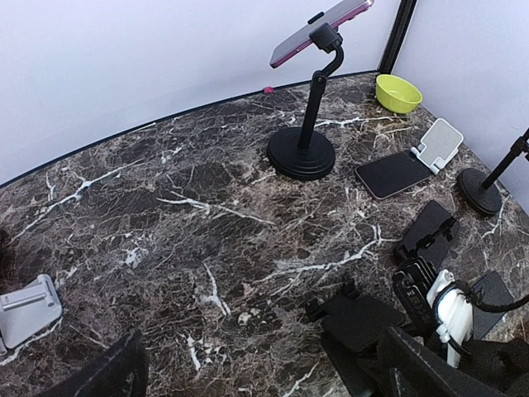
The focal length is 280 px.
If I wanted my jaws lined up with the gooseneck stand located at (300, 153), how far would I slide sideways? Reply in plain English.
The sideways correction needed to align the end effector with the gooseneck stand located at (300, 153) is 62 mm to the right.
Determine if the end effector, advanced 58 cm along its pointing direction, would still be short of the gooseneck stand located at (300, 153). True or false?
False
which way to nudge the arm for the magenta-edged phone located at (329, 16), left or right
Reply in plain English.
Measured against the claw, the magenta-edged phone located at (329, 16) lies right.
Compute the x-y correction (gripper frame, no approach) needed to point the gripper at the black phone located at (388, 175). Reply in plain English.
The alignment correction needed for the black phone located at (388, 175) in the gripper's frame is 214 mm to the right and 54 mm down.
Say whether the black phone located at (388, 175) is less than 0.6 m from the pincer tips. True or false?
True
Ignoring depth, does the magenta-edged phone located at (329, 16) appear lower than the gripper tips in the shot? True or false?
False.
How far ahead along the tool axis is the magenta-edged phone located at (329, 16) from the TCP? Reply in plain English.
Looking down the gripper's axis, the fingertips are behind the magenta-edged phone located at (329, 16) by 280 mm.
